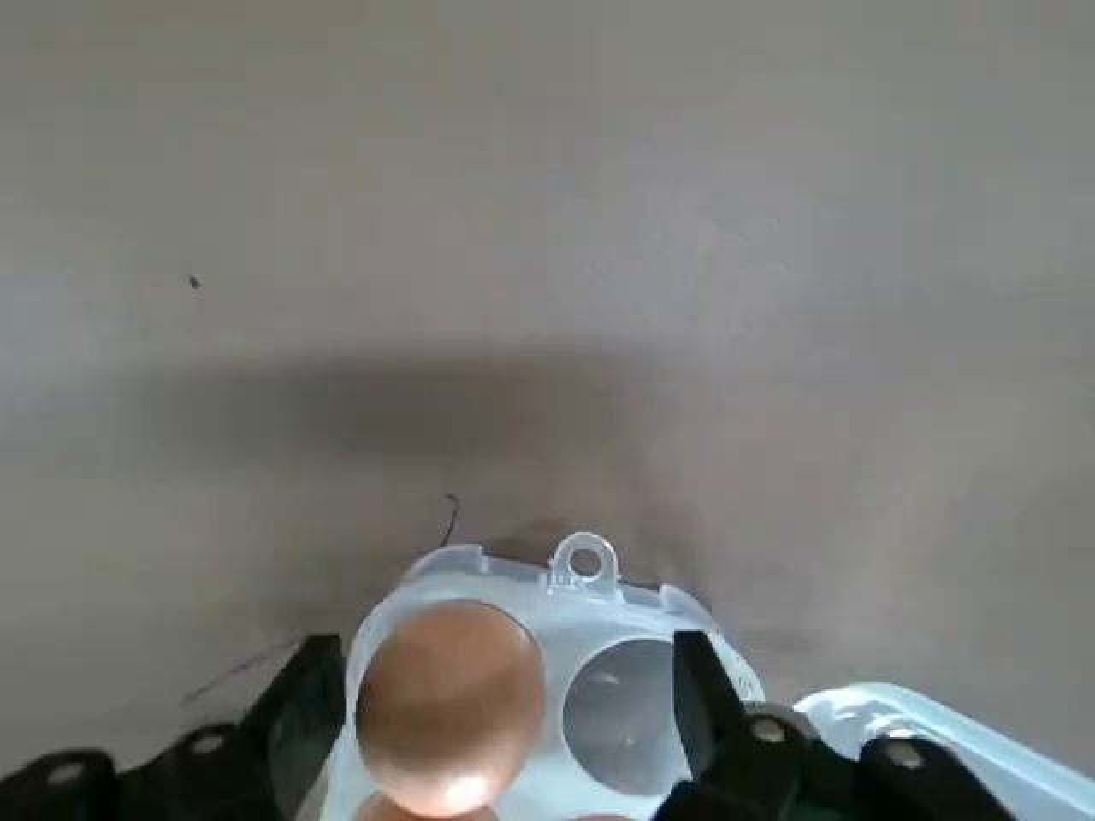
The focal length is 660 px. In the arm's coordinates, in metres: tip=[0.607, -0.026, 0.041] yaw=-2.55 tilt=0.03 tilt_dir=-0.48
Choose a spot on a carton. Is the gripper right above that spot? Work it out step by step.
Carton: pixel (565, 685)
Going straight down, the gripper lands at: (513, 645)
Error right in the picture: about 0.012 m
Error up in the picture: about -0.012 m
Picture right, in the arm's axes = (cos(yaw), sin(yaw)) = (cos(-2.55), sin(-2.55)) = (-0.830, -0.558)
Picture up, in the arm's axes = (-sin(yaw), cos(yaw)) = (0.558, -0.830)
Move = error right * picture right + error up * picture up = 0.012 * (-0.830, -0.558) + (-0.012) * (0.558, -0.830) = (-0.017, 0.003) m
Goal = tip + move = (0.607, -0.026) + (-0.017, 0.003) = (0.590, -0.023) m
Distance to move = sqrt((-0.017)^2 + 0.003^2) = 0.017 m
Lined up (within 0.02 m)? 0.017 < 0.02, so yes
